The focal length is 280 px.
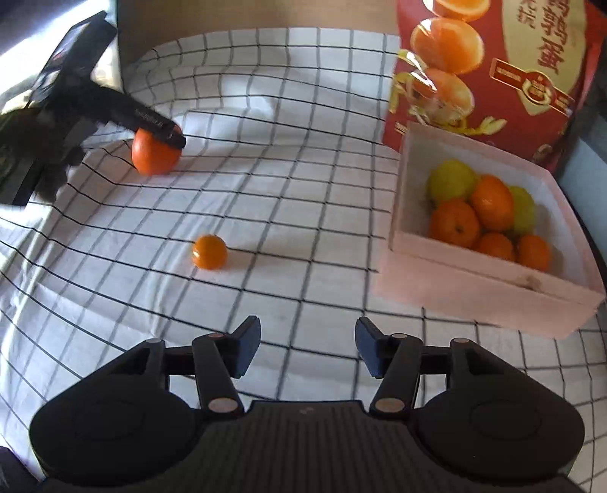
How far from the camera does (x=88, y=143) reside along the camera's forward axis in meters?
0.398

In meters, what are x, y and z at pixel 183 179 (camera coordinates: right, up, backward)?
(-0.151, 0.095, -0.319)

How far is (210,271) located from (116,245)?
0.122 m

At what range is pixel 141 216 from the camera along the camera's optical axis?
276mm

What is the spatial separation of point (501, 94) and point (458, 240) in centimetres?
19.2

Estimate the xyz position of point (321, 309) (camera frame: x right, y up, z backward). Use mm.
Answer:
(11, -39, -206)

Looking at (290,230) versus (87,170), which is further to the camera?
(87,170)

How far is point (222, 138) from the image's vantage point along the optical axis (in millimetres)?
366

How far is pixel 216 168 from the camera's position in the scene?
33.3 cm

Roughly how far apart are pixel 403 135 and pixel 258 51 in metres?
0.255

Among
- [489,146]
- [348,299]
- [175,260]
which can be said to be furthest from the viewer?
[489,146]

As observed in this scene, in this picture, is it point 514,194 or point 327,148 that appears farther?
point 327,148

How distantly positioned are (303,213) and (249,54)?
0.296 metres

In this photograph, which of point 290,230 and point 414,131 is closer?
point 290,230

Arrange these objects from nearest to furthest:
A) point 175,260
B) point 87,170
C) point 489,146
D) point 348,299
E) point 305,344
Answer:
point 305,344
point 348,299
point 175,260
point 489,146
point 87,170

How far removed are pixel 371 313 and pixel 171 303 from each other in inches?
6.12

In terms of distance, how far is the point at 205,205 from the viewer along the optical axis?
28.3cm

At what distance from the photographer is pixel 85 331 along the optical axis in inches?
7.17

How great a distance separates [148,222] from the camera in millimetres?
269

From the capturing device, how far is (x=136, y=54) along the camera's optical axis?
0.344m

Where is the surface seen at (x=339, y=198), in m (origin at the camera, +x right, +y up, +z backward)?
(0.035, 0.060, -0.290)

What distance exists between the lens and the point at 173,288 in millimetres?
215

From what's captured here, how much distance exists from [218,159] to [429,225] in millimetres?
274
